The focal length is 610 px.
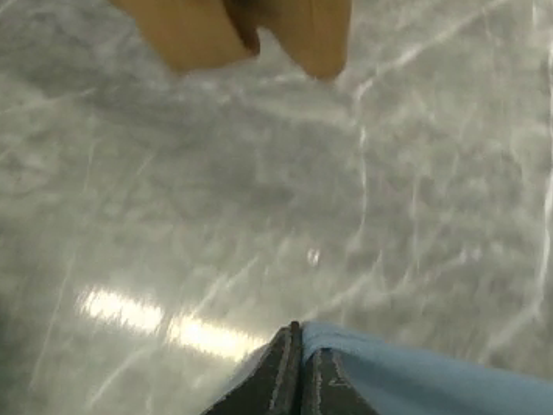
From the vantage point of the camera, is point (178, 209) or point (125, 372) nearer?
point (125, 372)

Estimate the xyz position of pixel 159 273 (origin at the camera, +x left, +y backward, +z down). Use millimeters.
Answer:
(70, -374, 41)

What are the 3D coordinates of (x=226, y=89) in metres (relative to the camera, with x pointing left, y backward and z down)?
(0.031, -0.412, -0.076)

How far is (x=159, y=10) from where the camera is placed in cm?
25.4

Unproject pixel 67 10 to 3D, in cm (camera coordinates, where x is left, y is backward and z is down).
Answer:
(13.6, -42.7, -12.8)

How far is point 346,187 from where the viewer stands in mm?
393

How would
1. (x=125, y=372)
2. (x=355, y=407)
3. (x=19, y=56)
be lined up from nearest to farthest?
(x=355, y=407), (x=125, y=372), (x=19, y=56)

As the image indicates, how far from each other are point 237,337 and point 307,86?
171 millimetres

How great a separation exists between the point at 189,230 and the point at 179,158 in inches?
1.87

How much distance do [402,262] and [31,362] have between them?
228 mm

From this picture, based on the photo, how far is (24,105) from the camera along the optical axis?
40.6cm

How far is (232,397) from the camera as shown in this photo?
9.9 centimetres

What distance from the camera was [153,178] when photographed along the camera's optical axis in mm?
392

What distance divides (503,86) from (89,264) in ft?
0.972

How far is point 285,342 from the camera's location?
0.434 ft

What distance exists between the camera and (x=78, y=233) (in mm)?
381

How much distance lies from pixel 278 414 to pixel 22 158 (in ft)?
1.141

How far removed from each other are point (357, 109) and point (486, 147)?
0.090 metres

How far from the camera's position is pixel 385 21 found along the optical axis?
431 mm

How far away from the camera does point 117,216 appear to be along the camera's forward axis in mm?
385

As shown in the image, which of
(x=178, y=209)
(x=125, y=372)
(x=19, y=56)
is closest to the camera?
(x=125, y=372)
